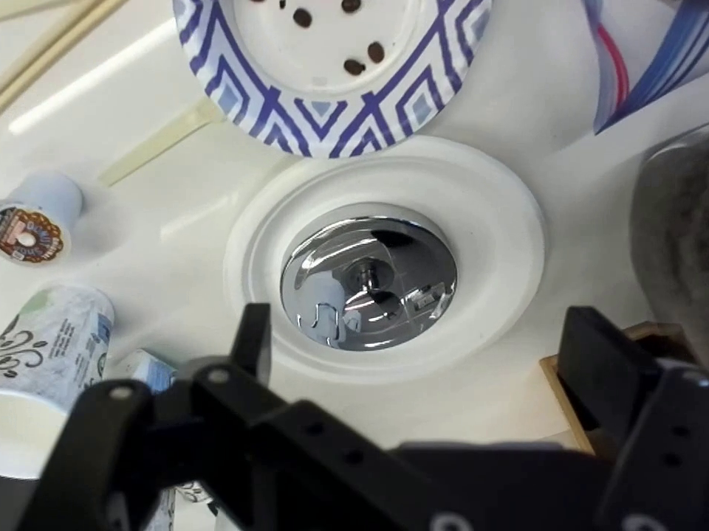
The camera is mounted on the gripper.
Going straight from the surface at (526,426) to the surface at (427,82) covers 38.1 centimetres.
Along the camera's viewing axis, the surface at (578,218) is 39.1 centimetres out.
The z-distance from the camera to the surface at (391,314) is 41.6 centimetres.
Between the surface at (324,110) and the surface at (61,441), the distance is 24.7 centimetres.
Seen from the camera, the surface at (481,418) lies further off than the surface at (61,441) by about 44.0 centimetres.
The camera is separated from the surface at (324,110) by 30.5 centimetres.
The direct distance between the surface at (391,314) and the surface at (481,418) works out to 18.4 centimetres.
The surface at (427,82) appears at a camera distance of 28.9 centimetres.
